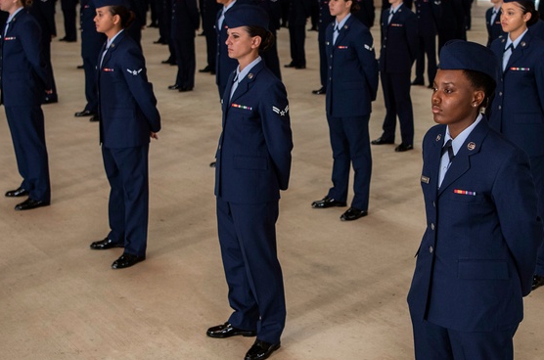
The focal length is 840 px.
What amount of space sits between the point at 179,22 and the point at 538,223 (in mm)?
10631

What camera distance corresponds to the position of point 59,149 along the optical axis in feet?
30.8

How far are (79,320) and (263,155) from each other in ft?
5.13

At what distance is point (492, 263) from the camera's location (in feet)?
9.33

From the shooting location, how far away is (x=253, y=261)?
4369 millimetres

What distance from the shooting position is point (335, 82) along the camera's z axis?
692 centimetres

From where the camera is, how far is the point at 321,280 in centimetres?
555

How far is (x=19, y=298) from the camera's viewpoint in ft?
17.6

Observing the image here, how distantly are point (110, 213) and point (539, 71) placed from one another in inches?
125

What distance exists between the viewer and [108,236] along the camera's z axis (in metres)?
6.26

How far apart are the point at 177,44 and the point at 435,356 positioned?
1066 centimetres

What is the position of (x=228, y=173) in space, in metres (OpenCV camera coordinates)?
(-0.22, -0.03, 4.38)

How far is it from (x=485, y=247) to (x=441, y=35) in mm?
13090

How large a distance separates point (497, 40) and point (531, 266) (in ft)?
10.8

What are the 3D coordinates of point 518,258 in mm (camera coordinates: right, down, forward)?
(848, 273, 2838)

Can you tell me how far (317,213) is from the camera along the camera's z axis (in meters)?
7.00

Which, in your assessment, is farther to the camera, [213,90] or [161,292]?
[213,90]

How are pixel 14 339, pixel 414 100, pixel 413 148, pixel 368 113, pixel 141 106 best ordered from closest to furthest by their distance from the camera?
1. pixel 14 339
2. pixel 141 106
3. pixel 368 113
4. pixel 413 148
5. pixel 414 100

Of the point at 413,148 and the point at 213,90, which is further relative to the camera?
the point at 213,90

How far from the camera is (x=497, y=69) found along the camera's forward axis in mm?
2866

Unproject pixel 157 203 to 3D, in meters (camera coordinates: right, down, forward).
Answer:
(-0.99, 0.20, 7.40)

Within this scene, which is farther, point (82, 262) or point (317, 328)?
point (82, 262)

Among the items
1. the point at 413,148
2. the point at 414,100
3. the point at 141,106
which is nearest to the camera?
the point at 141,106
